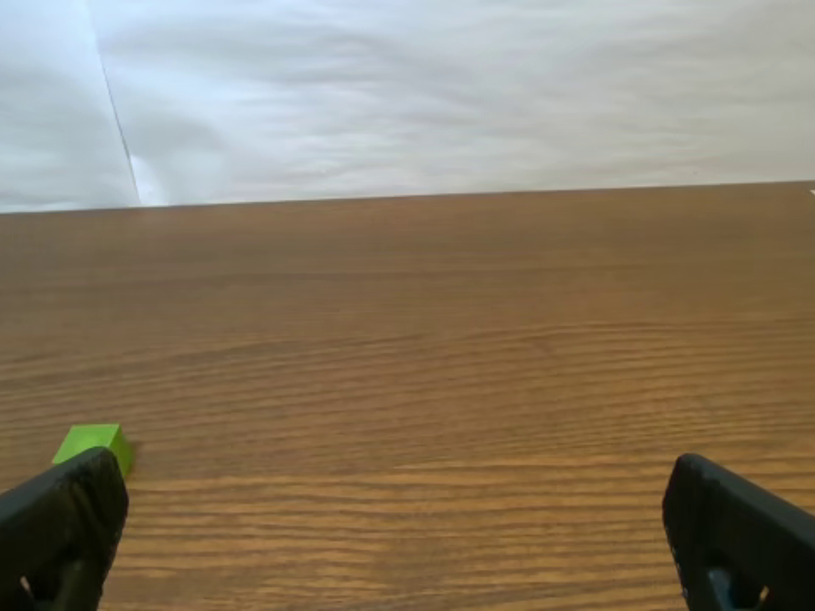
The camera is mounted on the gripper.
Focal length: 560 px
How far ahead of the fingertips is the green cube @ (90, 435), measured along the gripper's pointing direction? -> 16.0 cm forward.
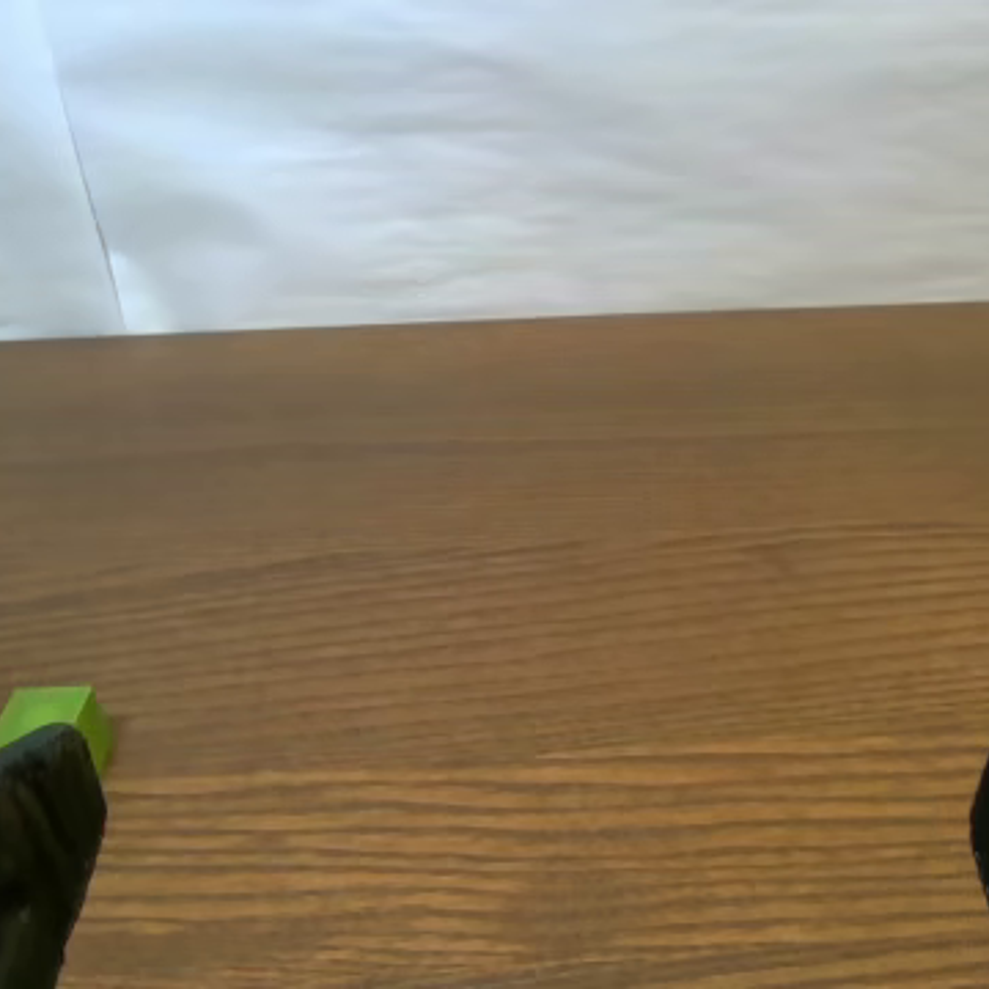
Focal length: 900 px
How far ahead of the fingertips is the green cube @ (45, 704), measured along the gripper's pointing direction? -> 15.9 cm forward.
